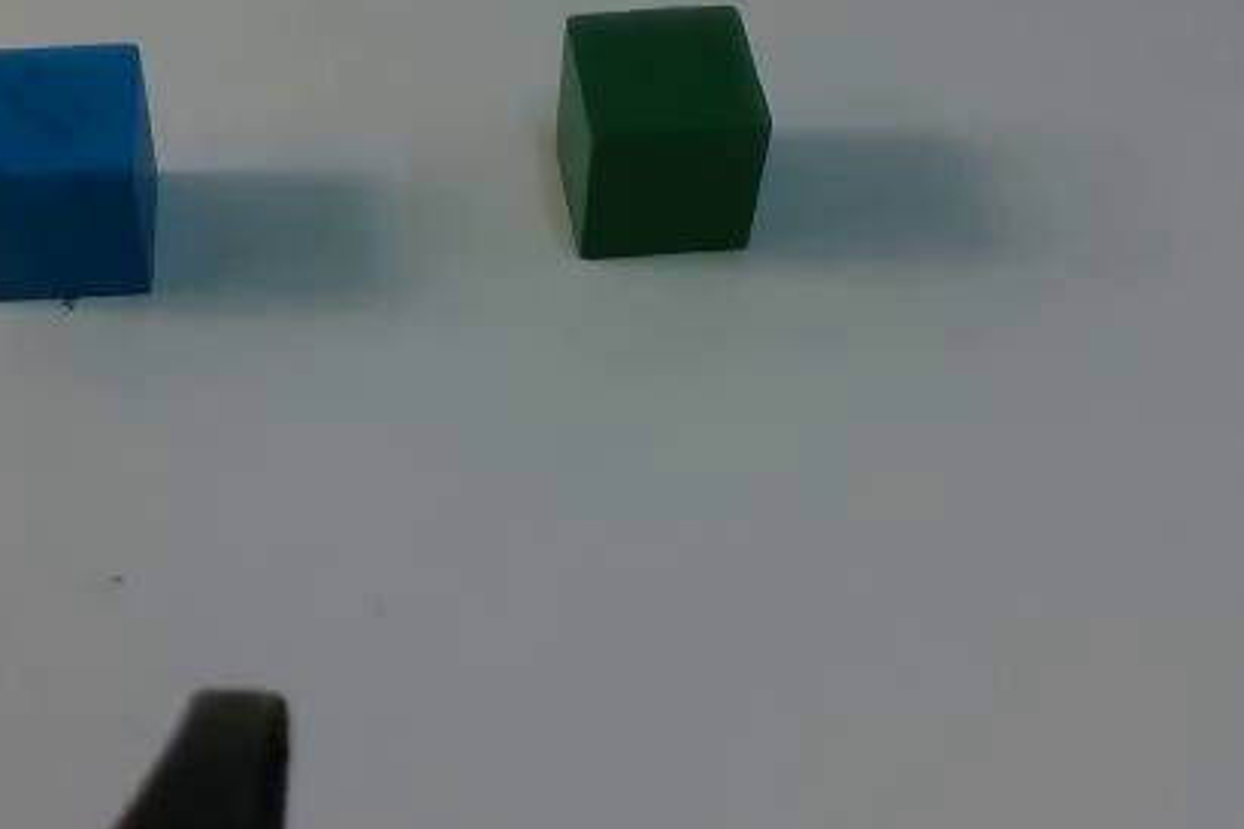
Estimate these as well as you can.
How wide is the green cube at pixel [661, 104], so I know how far to open the claw? [mm] A rough figure will do.
~62 millimeters.
If I drew a straight line from the blue cube at pixel [49, 158] to the green cube at pixel [661, 104], how long would it be? [mm] A rough figure will do.
~163 millimeters.
What's the camera's distance to the blue cube at pixel [49, 158]? [mm] A rough figure will do.
~482 millimeters.
Report the depth value at the green cube at pixel [661, 104]. [mm] A rough figure will do.
~494 millimeters.
